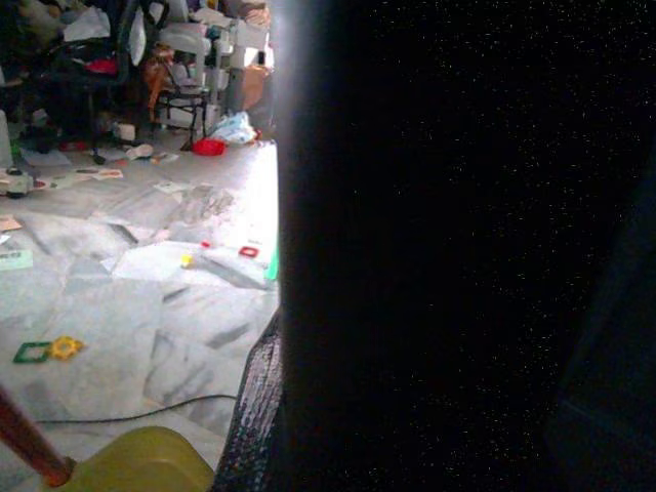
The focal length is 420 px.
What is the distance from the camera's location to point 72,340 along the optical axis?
109.4 centimetres

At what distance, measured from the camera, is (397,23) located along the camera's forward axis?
0.159 ft

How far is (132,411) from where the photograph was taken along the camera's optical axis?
940 millimetres

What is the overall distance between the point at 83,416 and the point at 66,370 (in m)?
0.16

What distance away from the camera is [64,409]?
91.6 cm

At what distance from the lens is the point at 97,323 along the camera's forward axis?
1.17m

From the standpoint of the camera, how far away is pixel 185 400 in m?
0.99

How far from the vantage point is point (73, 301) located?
1229 millimetres

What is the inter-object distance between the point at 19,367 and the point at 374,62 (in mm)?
1241

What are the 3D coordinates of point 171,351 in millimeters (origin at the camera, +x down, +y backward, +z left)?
(292, -1120, 420)

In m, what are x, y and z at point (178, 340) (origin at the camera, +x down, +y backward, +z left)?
(0.274, -1.159, 0.415)

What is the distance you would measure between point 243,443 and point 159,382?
3.556 feet

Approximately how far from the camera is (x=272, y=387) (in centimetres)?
6.7

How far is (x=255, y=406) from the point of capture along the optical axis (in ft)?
0.22

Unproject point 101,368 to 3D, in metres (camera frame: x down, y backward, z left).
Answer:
(0.312, -1.029, 0.558)
